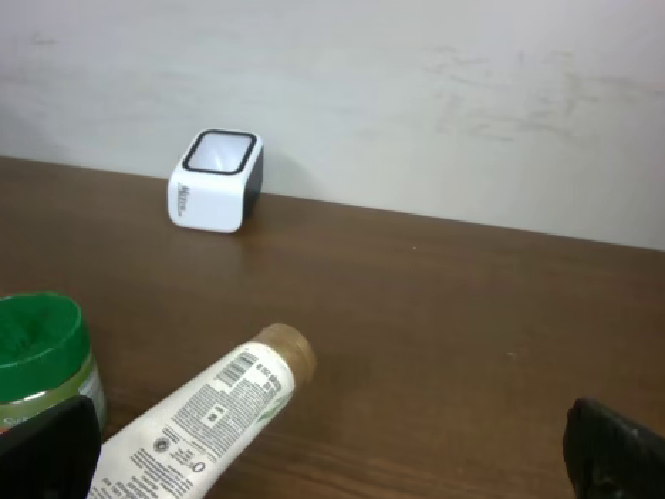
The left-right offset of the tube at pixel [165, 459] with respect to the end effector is 8.4 cm to the left.
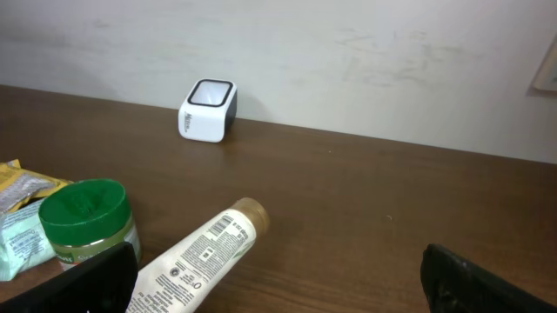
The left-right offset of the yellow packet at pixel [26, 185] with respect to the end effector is 31.7 cm to the left.
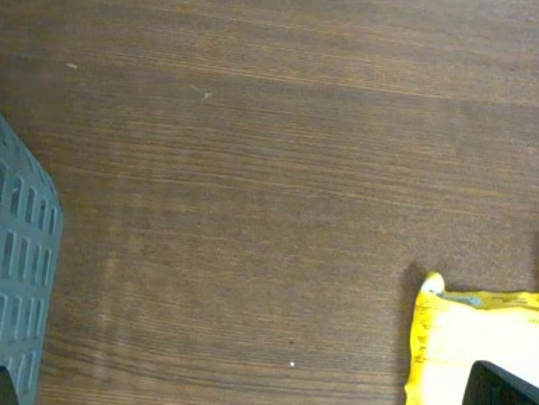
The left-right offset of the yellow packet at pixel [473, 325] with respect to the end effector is 17.6 cm to the right.
